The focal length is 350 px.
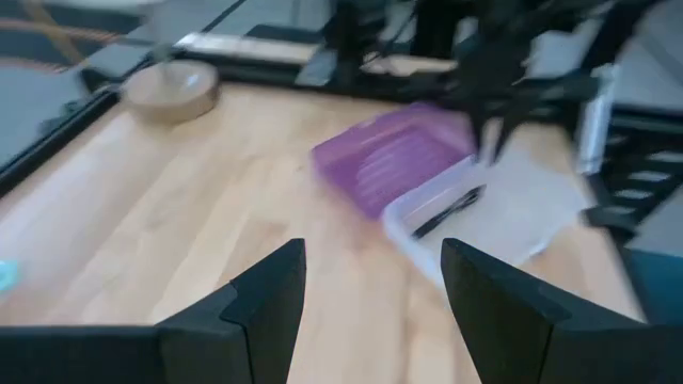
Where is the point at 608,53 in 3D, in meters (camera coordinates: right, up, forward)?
(0.364, 0.195, 0.470)

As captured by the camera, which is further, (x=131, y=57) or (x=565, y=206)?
(x=131, y=57)

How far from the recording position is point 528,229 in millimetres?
408

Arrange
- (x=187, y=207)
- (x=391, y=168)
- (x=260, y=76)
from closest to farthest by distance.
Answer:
(x=187, y=207) < (x=391, y=168) < (x=260, y=76)

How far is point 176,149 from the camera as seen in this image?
487 mm

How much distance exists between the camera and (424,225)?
398mm

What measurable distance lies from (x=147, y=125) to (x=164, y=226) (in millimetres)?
215

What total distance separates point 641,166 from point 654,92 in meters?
2.504

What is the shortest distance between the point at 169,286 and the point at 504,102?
0.379m

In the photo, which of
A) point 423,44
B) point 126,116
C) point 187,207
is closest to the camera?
point 187,207

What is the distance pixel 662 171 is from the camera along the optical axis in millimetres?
566

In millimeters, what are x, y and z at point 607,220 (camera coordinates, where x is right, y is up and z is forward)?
(320, -30, 415)

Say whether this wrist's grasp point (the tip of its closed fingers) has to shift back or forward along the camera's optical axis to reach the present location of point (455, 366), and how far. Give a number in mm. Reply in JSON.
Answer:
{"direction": "forward", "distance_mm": 191}

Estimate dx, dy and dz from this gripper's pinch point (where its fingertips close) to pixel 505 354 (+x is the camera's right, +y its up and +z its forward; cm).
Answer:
(2.4, -1.5, -3.7)

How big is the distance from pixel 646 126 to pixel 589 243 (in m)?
0.289

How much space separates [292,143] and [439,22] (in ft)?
1.923

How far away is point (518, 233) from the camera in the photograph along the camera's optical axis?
0.405 meters

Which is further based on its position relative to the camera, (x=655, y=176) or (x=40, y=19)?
(x=40, y=19)

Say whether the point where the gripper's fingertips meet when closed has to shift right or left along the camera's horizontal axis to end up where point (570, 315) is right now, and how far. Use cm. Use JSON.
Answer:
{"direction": "right", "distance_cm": 3.0}

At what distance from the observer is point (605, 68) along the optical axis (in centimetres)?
48.3

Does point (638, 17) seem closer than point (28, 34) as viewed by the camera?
Yes

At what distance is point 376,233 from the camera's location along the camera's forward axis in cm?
39.9

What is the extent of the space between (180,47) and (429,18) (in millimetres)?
580

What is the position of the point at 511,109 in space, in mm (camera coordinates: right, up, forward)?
(164, 84, 337)

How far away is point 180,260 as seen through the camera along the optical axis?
0.364 meters

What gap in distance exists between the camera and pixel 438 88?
1.242ft

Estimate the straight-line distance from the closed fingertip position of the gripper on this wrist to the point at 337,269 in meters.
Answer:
0.262
